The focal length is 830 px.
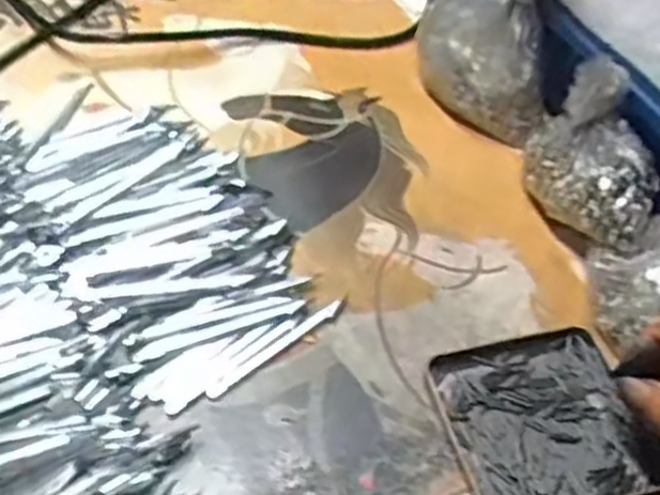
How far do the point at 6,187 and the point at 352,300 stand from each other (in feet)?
0.684

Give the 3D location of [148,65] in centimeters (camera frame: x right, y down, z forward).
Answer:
(-12.9, -12.8, 58.9)

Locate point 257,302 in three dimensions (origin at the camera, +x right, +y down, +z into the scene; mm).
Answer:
(-39, 29, 444)

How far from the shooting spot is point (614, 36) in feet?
1.661

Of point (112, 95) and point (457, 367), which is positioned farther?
point (112, 95)

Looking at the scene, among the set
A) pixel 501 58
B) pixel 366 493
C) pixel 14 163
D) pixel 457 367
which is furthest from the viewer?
pixel 501 58

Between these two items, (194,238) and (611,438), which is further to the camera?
(194,238)

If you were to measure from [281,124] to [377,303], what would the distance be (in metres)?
0.156

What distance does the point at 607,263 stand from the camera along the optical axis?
46.4 cm

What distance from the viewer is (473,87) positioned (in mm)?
550

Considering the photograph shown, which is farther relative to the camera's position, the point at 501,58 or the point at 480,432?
the point at 501,58

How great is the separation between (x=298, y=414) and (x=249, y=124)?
225mm

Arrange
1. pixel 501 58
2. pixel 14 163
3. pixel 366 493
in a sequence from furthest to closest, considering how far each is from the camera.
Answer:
pixel 501 58 > pixel 14 163 > pixel 366 493

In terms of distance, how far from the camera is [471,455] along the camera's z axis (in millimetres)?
398

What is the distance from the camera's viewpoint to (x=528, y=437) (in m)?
0.409

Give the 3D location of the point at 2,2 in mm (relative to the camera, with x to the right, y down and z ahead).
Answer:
(-248, -186, 633)

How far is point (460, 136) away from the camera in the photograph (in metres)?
0.564

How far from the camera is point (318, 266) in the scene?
47.1 centimetres

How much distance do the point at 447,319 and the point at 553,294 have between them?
0.214 ft

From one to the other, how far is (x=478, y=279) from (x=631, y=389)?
11.9 cm

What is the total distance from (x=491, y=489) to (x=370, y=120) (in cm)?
27.2

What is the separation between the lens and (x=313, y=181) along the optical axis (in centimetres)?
52.4

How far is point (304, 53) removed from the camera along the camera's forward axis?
24.06 inches
